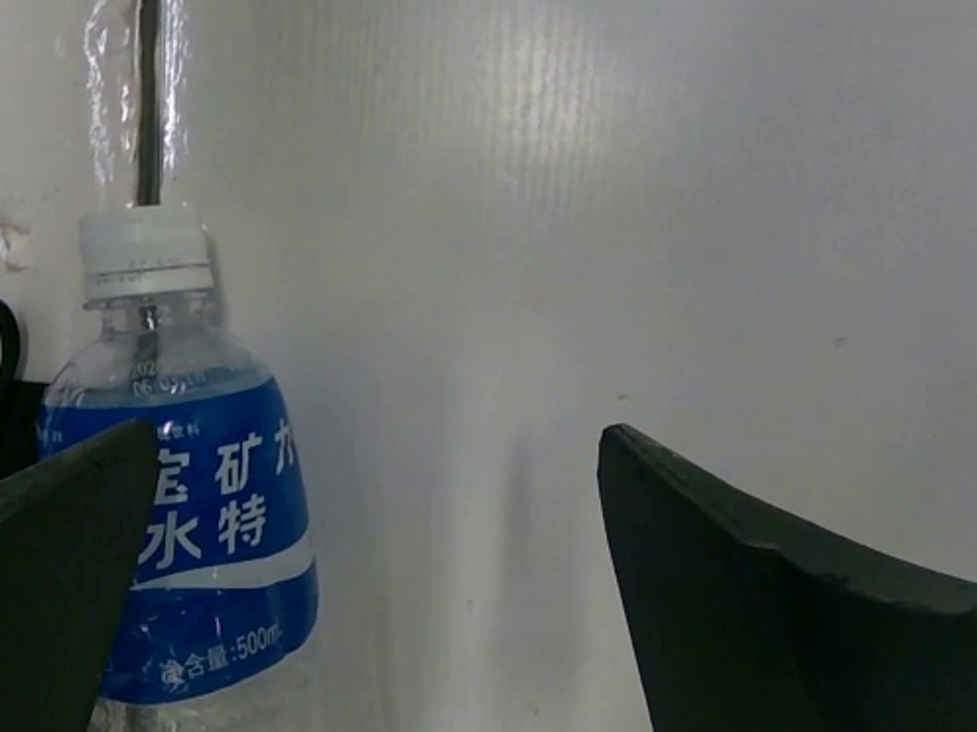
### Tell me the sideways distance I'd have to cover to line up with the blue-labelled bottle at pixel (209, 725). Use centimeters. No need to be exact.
Left: 4 centimeters

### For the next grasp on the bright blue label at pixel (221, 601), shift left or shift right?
Left

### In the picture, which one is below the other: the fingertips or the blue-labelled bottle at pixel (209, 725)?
The blue-labelled bottle at pixel (209, 725)

